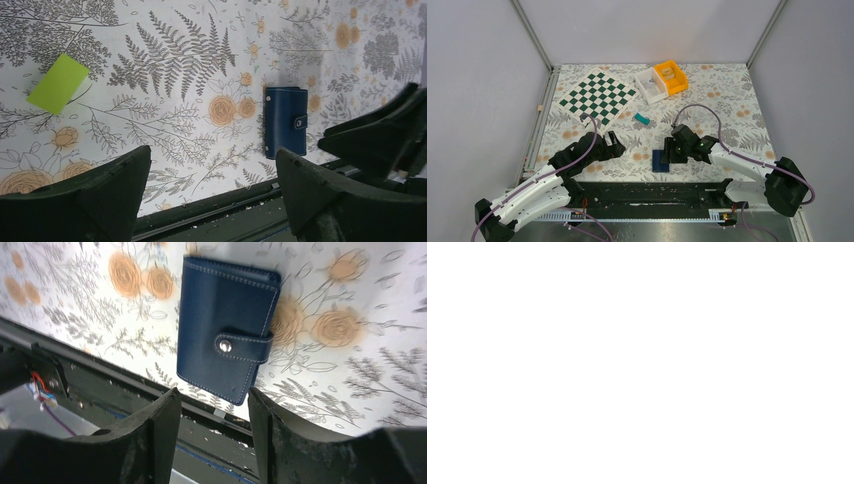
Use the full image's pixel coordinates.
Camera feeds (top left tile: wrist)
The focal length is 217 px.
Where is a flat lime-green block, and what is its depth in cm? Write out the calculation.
Pixel: (58, 82)
Endpoints: (41, 108), (76, 61)
Size in pixels = √((76 − 41)² + (108 − 61)²) = 59 px
Physical size ≈ 4.9 cm
Distance = focal length × physical size / size in pixels = 217 × 4.9 / 59 = 18.0 cm
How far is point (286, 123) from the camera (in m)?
0.317
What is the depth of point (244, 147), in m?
0.308
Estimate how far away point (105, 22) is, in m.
0.208
